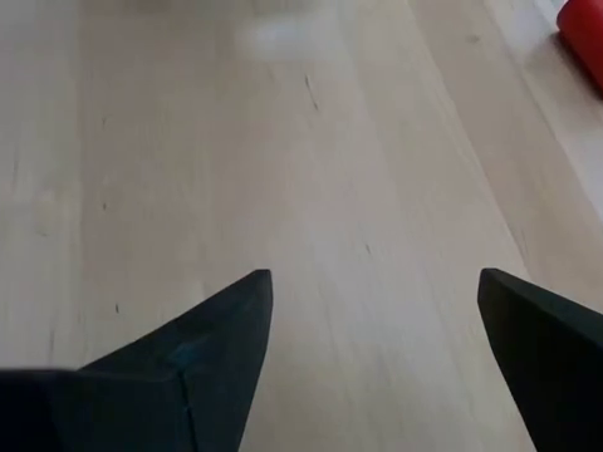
From where the picture was taken, the spot at (200, 245) is about 18.2 cm away.
From the look of it, the spot at (222, 229) is 18.5 cm from the camera.
Of the spot at (122, 281) and the spot at (299, 34), the one in front from the camera's view is the spot at (122, 281).
From the lens, the spot at (224, 403) is about 7.5 cm away.
The camera is separated from the spot at (354, 43) by 23.1 cm.
The camera sees the spot at (248, 23) at a depth of 23.6 cm.
